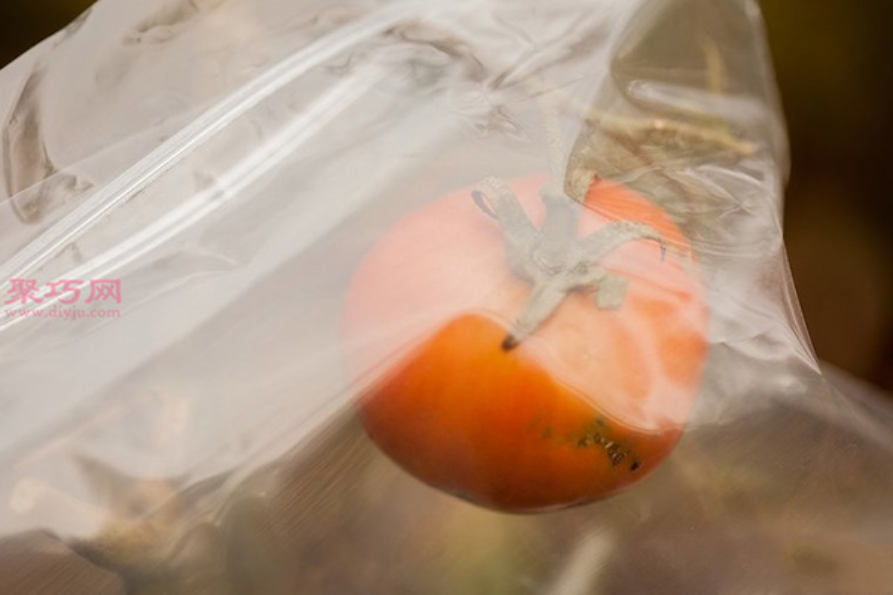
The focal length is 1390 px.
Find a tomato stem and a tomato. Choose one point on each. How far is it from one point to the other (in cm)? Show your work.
Tomato stem: pixel (555, 253), depth ≈ 23.1 cm
Tomato: pixel (535, 380), depth ≈ 22.6 cm
Gap in the image plane ≈ 2.1 cm
Depth gap = 23.1 − 22.6 = 0.5 cm
Straight-line distance = √(gap in the image plane² + depth gap²) = √(2.1² + 0.5²) = 2.2 cm
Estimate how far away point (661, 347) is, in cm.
23.5
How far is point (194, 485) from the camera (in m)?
0.233
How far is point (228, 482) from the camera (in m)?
0.235
